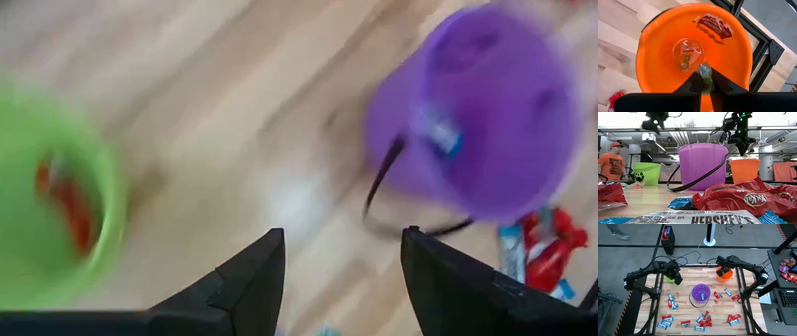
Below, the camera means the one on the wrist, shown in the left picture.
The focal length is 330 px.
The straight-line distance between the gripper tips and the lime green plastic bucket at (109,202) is 170 millimeters.
